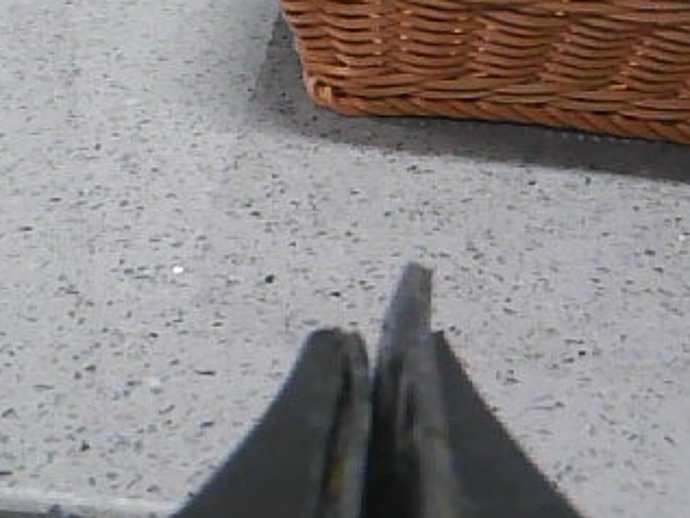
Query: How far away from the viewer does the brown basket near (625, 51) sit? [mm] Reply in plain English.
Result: In this image, the depth of the brown basket near (625, 51) is roughly 278 millimeters.
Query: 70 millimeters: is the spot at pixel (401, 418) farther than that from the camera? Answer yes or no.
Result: Yes.
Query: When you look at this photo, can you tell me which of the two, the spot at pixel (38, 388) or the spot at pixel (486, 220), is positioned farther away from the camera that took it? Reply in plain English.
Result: Between the spot at pixel (38, 388) and the spot at pixel (486, 220), the object deeper in the scene is the spot at pixel (486, 220).
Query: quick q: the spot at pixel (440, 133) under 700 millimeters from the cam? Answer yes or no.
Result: Yes.
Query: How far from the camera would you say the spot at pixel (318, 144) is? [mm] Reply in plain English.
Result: The z-distance from the camera to the spot at pixel (318, 144) is 300 millimeters.
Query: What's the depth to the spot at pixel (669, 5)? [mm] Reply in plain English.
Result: Looking through the camera, the spot at pixel (669, 5) is about 259 millimeters away.
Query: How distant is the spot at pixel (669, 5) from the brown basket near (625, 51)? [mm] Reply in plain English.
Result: The brown basket near (625, 51) and the spot at pixel (669, 5) are 21 millimeters apart.
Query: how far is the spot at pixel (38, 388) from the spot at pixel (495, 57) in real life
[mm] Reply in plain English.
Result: A string stretched from the spot at pixel (495, 57) to the spot at pixel (38, 388) would measure 149 millimeters.
